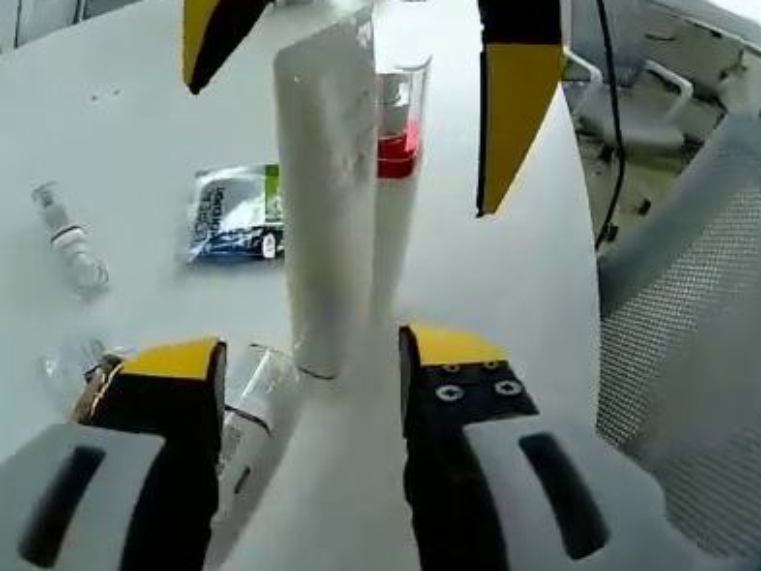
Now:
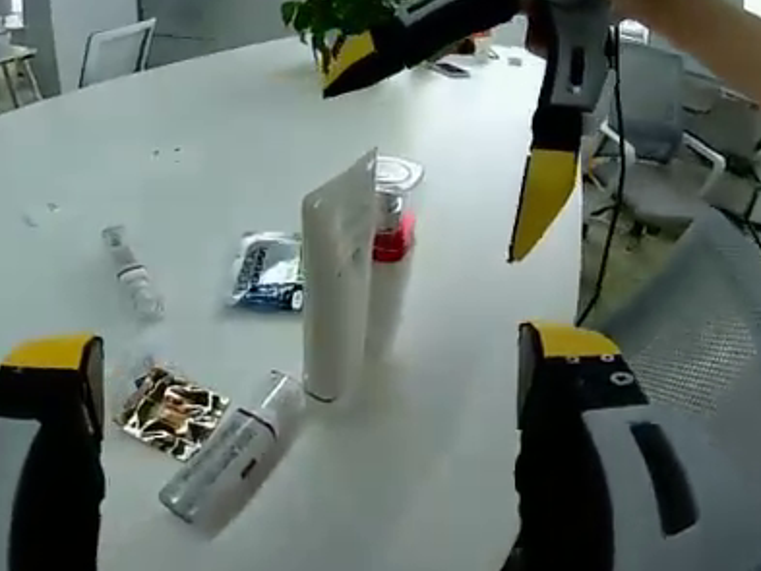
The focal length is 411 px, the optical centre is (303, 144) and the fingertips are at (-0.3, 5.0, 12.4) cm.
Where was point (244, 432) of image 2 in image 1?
[228, 434]
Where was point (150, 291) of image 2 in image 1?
[89, 256]
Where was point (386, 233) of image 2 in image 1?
[389, 137]
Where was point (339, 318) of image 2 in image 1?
[339, 260]
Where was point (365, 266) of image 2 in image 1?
[368, 183]
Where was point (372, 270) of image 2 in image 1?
[377, 189]
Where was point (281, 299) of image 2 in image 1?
[249, 247]
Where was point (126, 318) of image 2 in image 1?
[67, 293]
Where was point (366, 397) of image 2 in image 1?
[373, 367]
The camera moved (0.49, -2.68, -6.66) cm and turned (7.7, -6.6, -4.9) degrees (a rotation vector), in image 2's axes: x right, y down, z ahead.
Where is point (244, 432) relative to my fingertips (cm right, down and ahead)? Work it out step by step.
Match in image 1: (228, 434)
Lens distortion: too large to triangulate
Estimated depth ~ 19.8 cm
Right of the camera ~ -3.5 cm
Down from the camera ~ 17.1 cm
From the fingertips = (right, down, depth) - fingertips = (-3.5, 17.1, 19.8) - (-0.3, 5.0, 12.4) = (-3.2, 12.1, 7.4) cm
Is that point where the fingertips would close? no
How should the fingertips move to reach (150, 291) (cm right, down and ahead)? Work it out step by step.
Match in image 1: (89, 256)
Lens distortion: too large to triangulate
Estimated depth ~ 32.7 cm
Right of the camera ~ -13.5 cm
Down from the camera ~ 12.9 cm
From the fingertips = (right, down, depth) - fingertips = (-13.5, 12.9, 32.7) - (-0.3, 5.0, 12.4) = (-13.2, 7.9, 20.3) cm
Is that point where the fingertips would close? no
